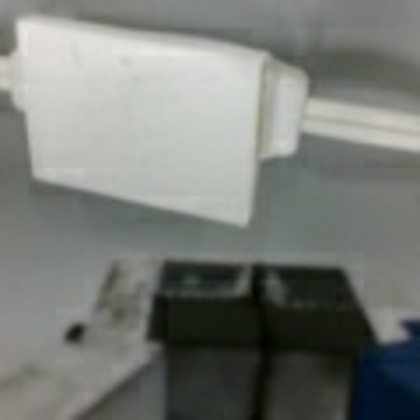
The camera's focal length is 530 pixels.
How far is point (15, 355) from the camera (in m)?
0.157
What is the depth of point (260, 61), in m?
0.087
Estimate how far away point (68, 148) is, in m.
0.095
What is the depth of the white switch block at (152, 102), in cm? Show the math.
Real size ≈ 3.0 cm
Edges: (130, 202), (167, 38)
Size in pixels = √((167 - 130)² + (202 - 38)²) = 168 px
Distance from the camera = focal length · real size / size in pixels = 530 · 3.0 / 168 = 9.5 cm
